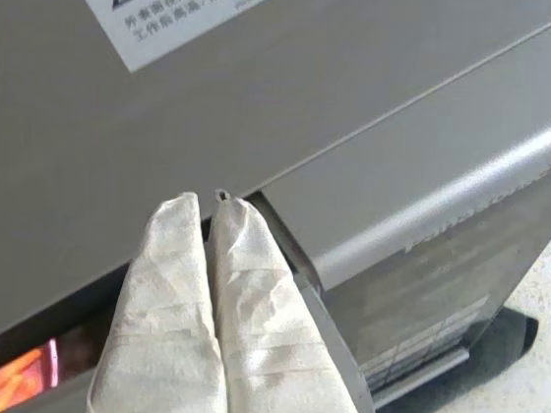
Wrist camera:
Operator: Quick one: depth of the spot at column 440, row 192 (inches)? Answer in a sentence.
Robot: From where the picture was taken, the spot at column 440, row 192 is about 6.1 in away.
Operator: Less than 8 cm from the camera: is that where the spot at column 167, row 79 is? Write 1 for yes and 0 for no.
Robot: 0
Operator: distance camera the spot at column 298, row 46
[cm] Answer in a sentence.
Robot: The camera sees the spot at column 298, row 46 at a depth of 17.8 cm.
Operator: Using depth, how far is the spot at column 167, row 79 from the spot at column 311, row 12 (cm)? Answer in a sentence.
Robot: The real-world distance between the spot at column 167, row 79 and the spot at column 311, row 12 is approximately 4.3 cm.
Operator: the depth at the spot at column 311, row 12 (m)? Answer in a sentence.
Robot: In camera coordinates, the spot at column 311, row 12 has a depth of 0.183 m.
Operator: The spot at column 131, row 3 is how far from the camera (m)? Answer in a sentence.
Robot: Along the camera's viewing axis, the spot at column 131, row 3 is 0.194 m out.
